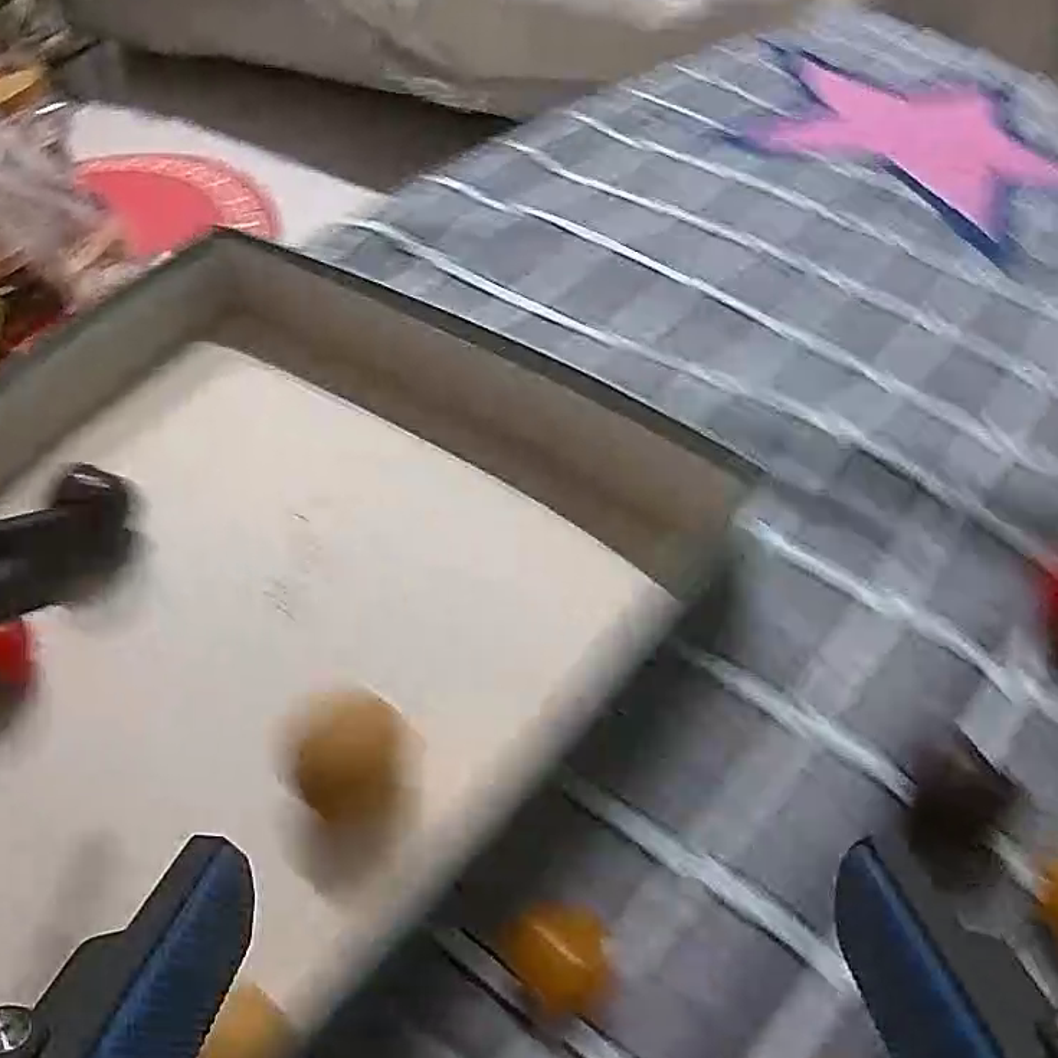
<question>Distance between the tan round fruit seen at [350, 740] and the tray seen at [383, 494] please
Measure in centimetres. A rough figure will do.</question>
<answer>8 centimetres.</answer>
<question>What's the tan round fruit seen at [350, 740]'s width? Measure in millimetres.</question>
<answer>24 millimetres.</answer>
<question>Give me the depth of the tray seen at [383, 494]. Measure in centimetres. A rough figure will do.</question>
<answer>23 centimetres.</answer>
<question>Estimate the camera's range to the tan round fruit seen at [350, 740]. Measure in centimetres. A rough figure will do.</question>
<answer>17 centimetres.</answer>
